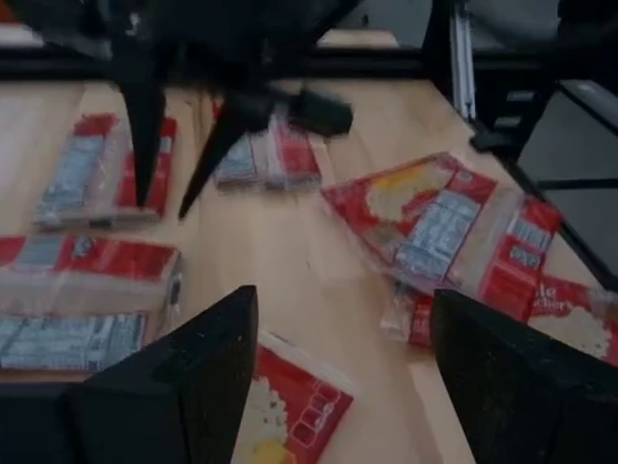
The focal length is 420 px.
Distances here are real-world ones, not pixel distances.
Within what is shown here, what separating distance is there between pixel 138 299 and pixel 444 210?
258 mm

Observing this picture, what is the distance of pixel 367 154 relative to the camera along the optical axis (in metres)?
0.467

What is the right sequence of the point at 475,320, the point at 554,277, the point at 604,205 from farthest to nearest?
the point at 604,205 → the point at 554,277 → the point at 475,320

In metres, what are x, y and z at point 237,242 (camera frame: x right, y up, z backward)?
(-0.061, -0.009, -0.354)

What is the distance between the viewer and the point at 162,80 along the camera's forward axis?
0.231m

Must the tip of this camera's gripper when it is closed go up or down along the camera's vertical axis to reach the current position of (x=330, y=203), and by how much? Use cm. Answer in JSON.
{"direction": "up", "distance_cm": 4.7}

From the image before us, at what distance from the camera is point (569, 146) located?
2.244 meters

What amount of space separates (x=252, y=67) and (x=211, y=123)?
0.268m

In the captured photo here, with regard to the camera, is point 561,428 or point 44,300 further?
point 44,300

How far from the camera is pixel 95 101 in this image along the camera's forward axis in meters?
0.501

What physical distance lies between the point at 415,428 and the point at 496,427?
0.654 feet

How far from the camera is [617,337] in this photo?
29.5 cm

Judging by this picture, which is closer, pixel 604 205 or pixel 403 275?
pixel 403 275

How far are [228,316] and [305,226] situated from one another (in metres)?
0.292

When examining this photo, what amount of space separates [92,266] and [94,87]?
315mm

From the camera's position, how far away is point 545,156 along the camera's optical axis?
2.142 m

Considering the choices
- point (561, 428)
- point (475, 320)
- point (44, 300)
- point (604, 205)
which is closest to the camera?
point (561, 428)

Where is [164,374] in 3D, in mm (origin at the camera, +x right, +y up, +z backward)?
(-21, -21, -62)

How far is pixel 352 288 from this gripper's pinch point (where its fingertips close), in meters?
0.223

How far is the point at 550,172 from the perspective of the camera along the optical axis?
6.671 feet

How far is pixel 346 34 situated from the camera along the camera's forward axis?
706 mm

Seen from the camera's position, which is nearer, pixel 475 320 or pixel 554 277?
pixel 475 320

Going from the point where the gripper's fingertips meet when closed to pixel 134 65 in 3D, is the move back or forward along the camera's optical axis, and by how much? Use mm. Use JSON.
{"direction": "forward", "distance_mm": 109}

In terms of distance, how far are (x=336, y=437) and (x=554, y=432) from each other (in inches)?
8.19

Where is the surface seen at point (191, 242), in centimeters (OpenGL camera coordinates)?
(-9.9, -0.9, -35.0)

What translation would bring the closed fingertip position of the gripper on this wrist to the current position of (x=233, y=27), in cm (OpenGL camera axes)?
(-4.5, 11.2, -7.8)

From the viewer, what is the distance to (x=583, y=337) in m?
0.293
